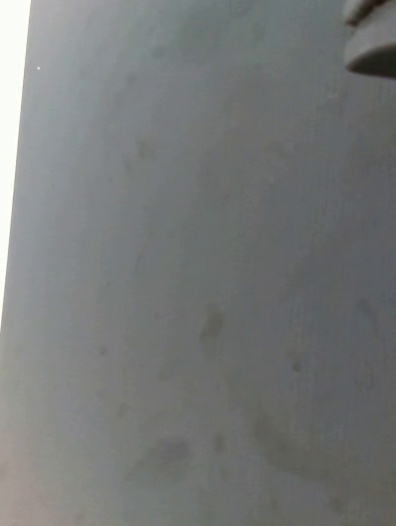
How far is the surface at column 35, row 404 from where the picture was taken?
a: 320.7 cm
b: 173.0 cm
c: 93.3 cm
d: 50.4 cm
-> d: 50.4 cm
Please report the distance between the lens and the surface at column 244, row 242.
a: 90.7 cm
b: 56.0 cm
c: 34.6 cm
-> c: 34.6 cm
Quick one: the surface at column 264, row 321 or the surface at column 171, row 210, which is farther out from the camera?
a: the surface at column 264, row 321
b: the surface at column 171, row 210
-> b: the surface at column 171, row 210
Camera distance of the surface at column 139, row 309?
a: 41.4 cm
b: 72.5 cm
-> a: 41.4 cm
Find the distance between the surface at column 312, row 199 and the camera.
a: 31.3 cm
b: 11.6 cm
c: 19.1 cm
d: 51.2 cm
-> a: 31.3 cm
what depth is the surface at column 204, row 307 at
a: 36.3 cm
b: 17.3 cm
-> a: 36.3 cm
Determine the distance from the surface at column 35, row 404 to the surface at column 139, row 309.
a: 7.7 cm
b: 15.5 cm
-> b: 15.5 cm
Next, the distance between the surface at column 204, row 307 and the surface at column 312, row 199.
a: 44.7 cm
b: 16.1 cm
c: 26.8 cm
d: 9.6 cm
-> d: 9.6 cm
